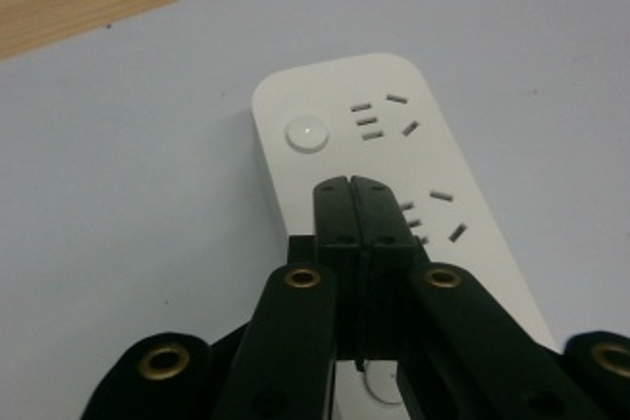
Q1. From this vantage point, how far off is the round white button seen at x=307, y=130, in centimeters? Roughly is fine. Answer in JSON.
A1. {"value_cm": 15}

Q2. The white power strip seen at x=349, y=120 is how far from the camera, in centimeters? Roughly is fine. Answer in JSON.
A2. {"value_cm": 15}

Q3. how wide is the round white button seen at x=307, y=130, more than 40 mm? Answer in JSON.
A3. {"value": false}

